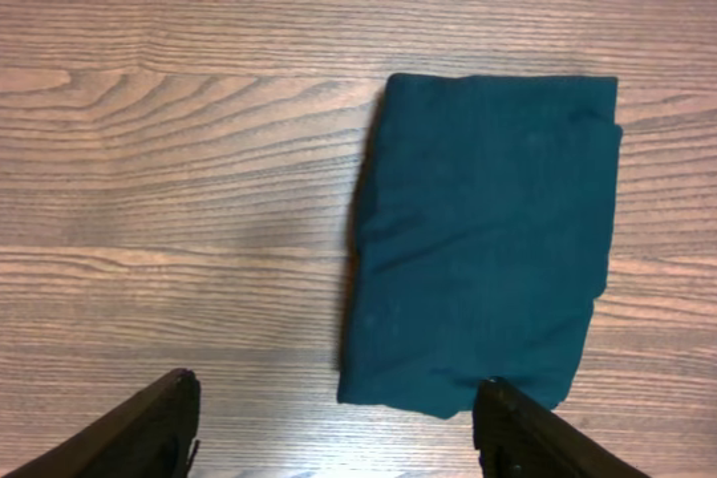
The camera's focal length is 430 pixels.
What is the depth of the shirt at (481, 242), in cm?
28.2
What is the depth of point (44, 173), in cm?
30.1
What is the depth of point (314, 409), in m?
0.314
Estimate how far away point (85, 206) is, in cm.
30.3
